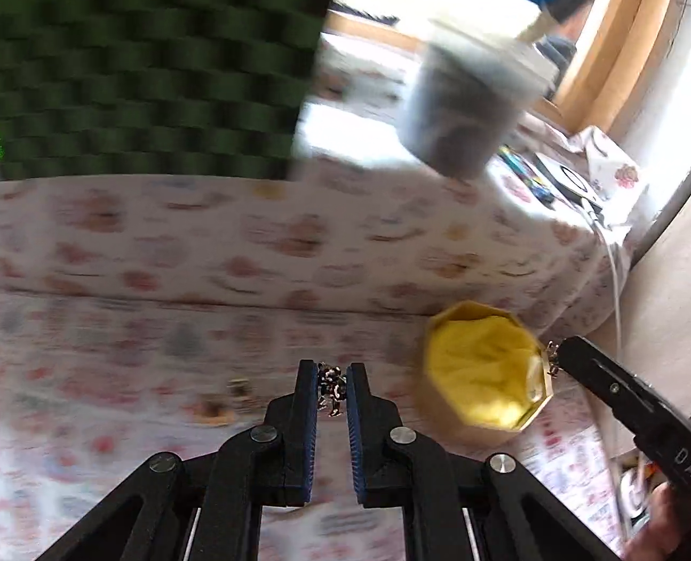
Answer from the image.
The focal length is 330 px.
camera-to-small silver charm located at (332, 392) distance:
11.7 cm
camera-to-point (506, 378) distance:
25.4 cm
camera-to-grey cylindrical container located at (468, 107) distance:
17.2 cm
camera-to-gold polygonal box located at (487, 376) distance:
25.6 cm
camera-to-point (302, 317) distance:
27.1 cm
